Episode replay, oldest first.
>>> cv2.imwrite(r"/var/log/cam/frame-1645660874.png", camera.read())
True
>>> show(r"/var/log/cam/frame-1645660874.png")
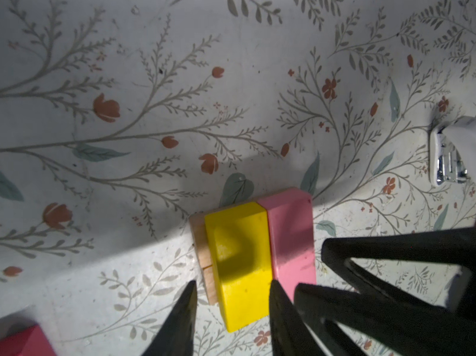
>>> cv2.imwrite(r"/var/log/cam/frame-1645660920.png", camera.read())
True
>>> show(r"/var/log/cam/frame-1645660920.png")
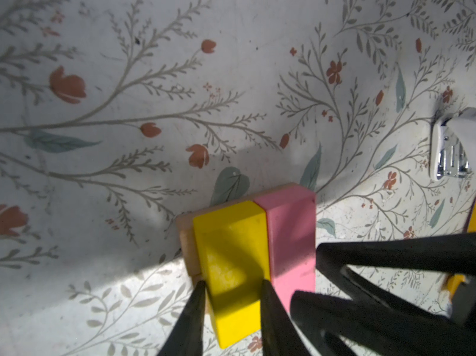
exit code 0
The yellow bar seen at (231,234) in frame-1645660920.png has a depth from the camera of 8.4 cm.
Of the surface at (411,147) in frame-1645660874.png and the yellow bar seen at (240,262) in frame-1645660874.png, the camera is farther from the surface at (411,147) in frame-1645660874.png.
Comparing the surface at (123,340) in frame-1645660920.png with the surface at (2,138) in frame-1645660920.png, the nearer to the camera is the surface at (2,138) in frame-1645660920.png.
